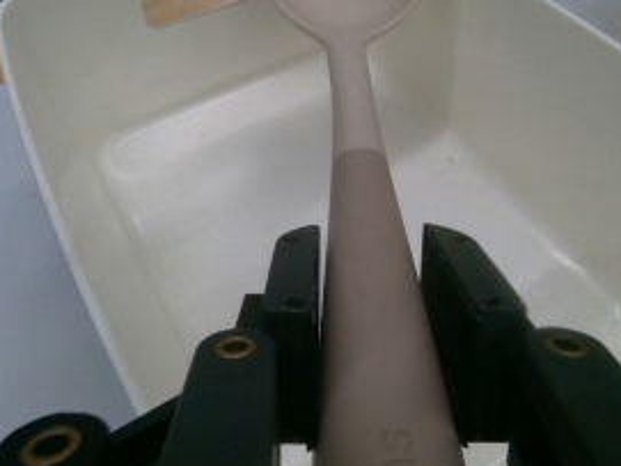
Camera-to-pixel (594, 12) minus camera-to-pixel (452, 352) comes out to 27.6 centimeters.
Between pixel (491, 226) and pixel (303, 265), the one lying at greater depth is pixel (491, 226).
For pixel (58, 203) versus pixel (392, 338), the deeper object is pixel (58, 203).
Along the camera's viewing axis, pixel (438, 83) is 27.7 centimeters out.
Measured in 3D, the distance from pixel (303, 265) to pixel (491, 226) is 19.2 centimeters.
